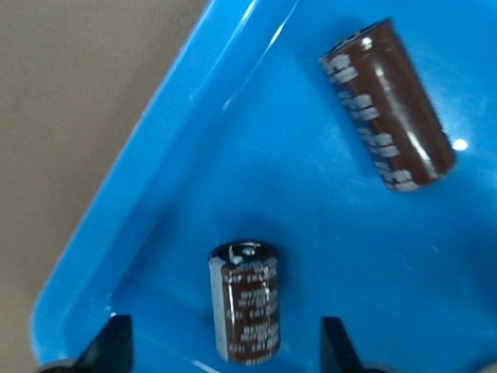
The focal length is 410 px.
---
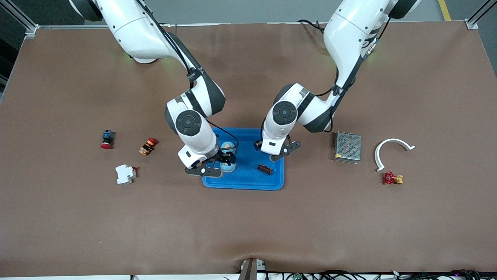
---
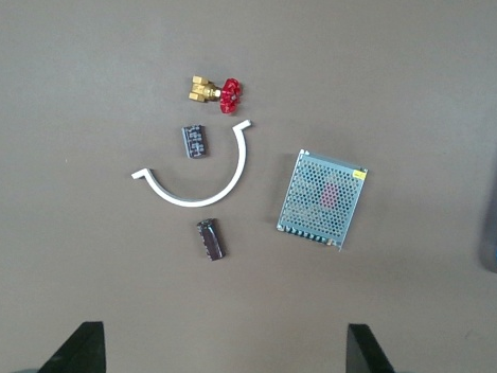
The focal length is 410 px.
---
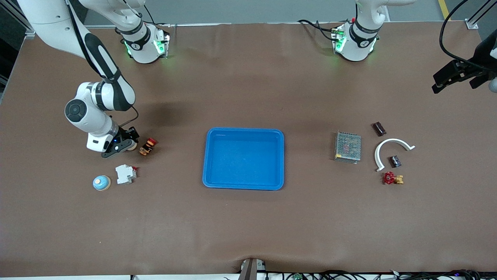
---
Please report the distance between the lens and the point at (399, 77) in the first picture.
14.4 cm
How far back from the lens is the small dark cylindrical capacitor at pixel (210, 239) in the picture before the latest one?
63.9 cm
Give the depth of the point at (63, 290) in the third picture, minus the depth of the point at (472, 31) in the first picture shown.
52.4 cm
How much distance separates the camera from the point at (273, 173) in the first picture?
18.0 cm
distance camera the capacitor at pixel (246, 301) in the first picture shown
16.7 cm
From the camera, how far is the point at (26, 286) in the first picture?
19.7 cm
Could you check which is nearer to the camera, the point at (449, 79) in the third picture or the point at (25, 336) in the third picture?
the point at (449, 79) in the third picture
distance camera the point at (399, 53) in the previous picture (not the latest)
60.7 cm
